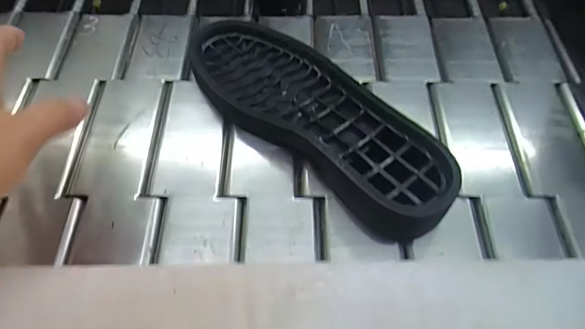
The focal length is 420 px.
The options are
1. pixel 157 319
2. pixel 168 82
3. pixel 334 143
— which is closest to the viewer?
pixel 157 319

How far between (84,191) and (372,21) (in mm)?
336

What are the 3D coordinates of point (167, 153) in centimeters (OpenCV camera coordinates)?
(-10.8, -1.0, 36.0)

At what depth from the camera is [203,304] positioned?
9.52 inches

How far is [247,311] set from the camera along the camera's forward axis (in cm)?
24.0

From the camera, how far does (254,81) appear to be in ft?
1.31

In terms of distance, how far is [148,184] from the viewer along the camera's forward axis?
1.131ft

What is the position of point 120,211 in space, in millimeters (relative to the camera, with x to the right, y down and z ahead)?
(-138, 37, 333)

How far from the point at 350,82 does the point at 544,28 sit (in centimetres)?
24.5

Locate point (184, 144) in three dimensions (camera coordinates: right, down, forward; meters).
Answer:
(-0.096, -0.017, 0.367)

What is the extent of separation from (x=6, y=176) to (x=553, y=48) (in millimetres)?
489

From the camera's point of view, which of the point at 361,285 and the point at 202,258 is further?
the point at 202,258

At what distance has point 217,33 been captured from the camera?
0.42 m

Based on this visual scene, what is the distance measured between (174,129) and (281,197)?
4.69 inches

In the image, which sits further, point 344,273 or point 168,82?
point 168,82

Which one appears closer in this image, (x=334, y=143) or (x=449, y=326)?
(x=449, y=326)

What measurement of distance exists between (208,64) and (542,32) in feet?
1.18

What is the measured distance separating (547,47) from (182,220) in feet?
1.32

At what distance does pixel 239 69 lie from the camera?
405 mm

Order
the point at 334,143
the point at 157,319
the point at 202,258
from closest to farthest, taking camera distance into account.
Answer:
1. the point at 157,319
2. the point at 202,258
3. the point at 334,143

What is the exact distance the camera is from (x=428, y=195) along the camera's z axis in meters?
0.30

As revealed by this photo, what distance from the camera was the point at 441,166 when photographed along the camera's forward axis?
0.31 meters

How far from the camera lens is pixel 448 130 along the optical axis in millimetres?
383
